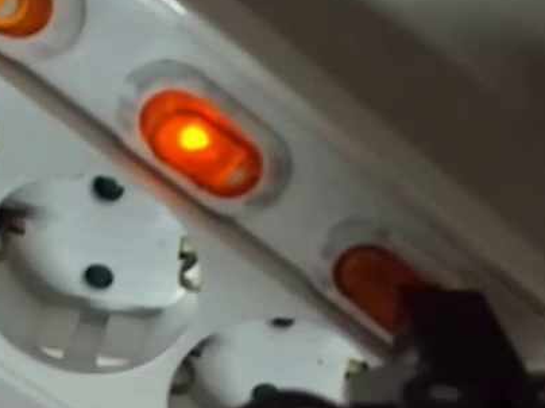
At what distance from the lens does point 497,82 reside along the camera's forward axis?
0.644 ft

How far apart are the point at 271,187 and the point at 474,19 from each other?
0.057 m

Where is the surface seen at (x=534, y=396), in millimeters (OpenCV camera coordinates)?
(34, 25, 127)

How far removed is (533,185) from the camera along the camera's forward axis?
0.673ft

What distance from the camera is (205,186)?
16.3 centimetres

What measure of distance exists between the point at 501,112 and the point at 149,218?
7.4 cm

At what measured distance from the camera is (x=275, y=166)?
0.163 m

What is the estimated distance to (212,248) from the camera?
0.548ft

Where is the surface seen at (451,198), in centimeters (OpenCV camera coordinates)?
(3.2, -0.1, 17.7)

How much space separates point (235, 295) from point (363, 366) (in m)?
0.031

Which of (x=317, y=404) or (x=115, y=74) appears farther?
(x=115, y=74)

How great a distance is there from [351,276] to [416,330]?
2.2 centimetres

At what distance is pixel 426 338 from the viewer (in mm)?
146

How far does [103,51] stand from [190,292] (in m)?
0.048

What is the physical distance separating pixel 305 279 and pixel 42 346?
0.161 ft

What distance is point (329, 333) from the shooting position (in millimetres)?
187

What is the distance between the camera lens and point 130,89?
158 millimetres

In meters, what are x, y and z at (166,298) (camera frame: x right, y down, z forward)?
(-0.020, 0.018, 0.187)

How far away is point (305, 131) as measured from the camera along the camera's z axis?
0.160 m
